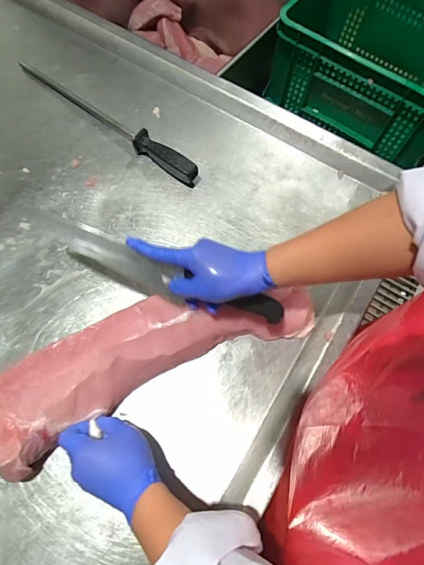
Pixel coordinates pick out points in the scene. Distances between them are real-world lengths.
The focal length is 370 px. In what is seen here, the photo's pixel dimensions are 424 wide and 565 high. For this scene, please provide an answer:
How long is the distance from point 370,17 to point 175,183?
3.163ft

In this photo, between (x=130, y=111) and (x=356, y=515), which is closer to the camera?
(x=356, y=515)

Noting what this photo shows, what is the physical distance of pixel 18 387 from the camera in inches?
18.11

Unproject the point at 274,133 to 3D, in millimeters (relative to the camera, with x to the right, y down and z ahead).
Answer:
(111, -266, 665)

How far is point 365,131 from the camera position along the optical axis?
1.050 metres

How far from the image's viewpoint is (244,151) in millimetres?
665

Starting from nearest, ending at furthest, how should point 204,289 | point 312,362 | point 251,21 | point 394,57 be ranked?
1. point 204,289
2. point 312,362
3. point 394,57
4. point 251,21

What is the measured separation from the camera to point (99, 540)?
1.499 feet

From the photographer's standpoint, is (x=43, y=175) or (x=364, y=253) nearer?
(x=364, y=253)

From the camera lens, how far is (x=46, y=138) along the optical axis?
2.142 feet

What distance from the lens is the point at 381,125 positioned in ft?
3.307

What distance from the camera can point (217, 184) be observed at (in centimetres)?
64.3

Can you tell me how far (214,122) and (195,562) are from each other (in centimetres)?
64.3

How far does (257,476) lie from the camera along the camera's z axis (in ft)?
1.530

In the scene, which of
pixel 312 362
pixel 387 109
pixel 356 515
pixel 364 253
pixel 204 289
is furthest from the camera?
pixel 387 109

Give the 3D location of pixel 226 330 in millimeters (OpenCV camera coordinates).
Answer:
(20, 66, 517)

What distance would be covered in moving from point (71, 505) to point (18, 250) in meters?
0.373

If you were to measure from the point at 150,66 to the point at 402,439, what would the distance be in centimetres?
72.0

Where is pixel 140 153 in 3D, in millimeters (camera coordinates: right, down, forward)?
(-123, -221, 643)

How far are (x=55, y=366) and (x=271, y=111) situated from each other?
1.783 ft

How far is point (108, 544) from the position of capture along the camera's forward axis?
45.5 cm

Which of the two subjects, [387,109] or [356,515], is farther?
[387,109]

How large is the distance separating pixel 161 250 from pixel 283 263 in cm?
15.0
